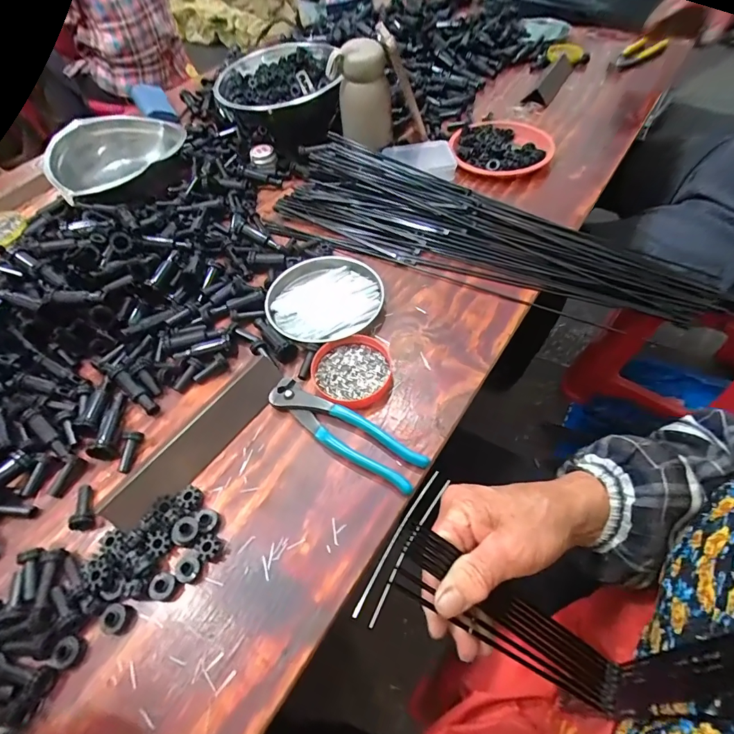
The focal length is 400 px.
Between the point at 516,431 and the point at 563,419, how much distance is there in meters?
0.172

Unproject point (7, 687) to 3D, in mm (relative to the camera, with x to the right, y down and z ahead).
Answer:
(-250, 223, 280)

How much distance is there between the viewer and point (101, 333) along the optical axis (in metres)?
0.463

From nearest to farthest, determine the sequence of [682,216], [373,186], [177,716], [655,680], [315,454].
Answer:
1. [655,680]
2. [177,716]
3. [315,454]
4. [373,186]
5. [682,216]

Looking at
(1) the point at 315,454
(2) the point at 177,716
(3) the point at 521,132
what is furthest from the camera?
(3) the point at 521,132

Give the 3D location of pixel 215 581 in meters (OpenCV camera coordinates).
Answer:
(-0.119, 0.168, 0.317)

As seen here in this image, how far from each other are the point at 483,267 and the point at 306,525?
0.356 metres

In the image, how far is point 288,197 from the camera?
0.600 metres

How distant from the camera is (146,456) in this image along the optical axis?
38.3 centimetres

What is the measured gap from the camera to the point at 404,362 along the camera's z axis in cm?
42.5

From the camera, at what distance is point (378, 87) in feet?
1.934

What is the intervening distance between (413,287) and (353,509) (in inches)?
10.73

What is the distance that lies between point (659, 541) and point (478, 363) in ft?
0.677

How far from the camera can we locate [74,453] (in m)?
0.384

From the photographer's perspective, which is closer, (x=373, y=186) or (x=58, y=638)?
(x=58, y=638)

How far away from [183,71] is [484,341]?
1.878m

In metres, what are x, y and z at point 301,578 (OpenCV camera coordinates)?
(-0.051, 0.164, 0.312)

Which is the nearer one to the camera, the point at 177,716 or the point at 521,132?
the point at 177,716

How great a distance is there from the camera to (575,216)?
54.4 cm

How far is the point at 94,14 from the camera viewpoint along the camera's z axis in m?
1.301

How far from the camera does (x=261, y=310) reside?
46.4cm

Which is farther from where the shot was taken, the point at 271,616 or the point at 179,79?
the point at 179,79

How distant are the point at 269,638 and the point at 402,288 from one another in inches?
14.60
